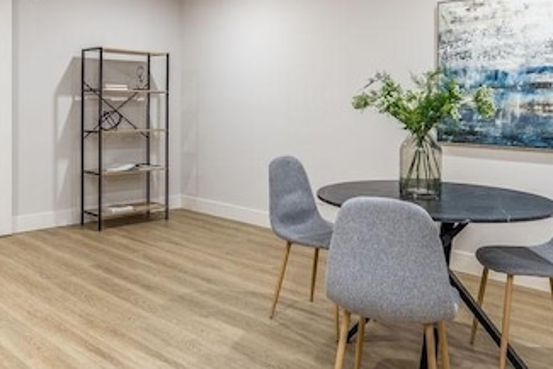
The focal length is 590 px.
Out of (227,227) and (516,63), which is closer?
(516,63)

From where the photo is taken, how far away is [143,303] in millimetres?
3575

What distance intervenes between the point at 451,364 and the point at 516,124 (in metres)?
1.88

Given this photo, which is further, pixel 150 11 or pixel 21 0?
pixel 150 11

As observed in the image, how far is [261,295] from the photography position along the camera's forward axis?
3831 mm

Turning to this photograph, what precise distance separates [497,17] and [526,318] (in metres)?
1.96

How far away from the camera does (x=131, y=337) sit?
3061 mm

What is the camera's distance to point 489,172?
437 cm

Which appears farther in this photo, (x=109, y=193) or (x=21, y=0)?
(x=109, y=193)

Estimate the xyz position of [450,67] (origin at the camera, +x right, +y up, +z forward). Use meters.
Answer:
(1.22, 0.85, 4.43)

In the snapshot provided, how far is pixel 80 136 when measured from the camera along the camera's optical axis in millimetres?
5606

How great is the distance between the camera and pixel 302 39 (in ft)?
17.7

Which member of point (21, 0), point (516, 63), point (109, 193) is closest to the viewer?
point (516, 63)

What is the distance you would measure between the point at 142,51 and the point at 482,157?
330 cm

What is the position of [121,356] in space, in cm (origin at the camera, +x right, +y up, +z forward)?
(-76, -83, 283)

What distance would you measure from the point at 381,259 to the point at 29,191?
13.5ft

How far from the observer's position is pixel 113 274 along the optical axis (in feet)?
13.5

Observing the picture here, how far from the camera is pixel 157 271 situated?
425 centimetres

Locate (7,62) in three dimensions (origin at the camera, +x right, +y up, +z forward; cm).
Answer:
(-235, 107, 484)

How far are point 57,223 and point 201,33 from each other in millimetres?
2530

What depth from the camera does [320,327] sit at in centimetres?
335

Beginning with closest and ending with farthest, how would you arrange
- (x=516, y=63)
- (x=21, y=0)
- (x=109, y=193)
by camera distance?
(x=516, y=63) → (x=21, y=0) → (x=109, y=193)

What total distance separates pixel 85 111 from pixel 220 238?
73.2 inches
